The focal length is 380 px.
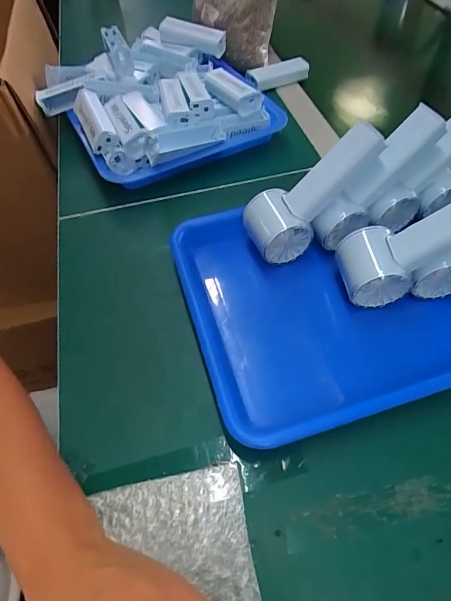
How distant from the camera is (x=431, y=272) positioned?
0.338 m

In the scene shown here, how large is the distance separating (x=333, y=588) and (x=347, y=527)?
0.124 ft

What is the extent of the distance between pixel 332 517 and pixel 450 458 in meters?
0.103

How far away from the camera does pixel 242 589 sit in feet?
0.814

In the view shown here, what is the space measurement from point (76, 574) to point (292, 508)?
14.7 cm

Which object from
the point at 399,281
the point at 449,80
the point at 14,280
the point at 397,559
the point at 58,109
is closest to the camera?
the point at 397,559

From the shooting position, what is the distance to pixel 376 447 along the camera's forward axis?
0.299 meters

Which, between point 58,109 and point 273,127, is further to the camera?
point 58,109

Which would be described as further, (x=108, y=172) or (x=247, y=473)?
(x=108, y=172)

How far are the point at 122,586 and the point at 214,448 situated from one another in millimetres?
113

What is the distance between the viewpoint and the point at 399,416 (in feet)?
1.016

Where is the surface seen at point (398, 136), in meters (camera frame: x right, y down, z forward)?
(0.160, -0.151, 0.353)

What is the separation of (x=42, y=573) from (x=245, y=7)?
0.717 meters

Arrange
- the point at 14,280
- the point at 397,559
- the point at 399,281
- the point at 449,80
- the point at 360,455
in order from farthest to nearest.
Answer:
the point at 449,80 → the point at 14,280 → the point at 399,281 → the point at 360,455 → the point at 397,559

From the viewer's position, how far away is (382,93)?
64.23 inches

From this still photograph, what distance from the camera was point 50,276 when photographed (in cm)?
68.7

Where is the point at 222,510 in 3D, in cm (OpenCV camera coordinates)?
(-0.2, 15.2, 27.6)

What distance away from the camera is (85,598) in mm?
199

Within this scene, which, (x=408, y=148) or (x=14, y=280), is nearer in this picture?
(x=408, y=148)

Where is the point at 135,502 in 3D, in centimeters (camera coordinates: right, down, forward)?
(-6.7, 14.9, 28.2)

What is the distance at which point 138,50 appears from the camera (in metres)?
0.572

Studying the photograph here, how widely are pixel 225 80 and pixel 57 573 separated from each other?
561mm

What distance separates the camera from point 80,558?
0.726ft
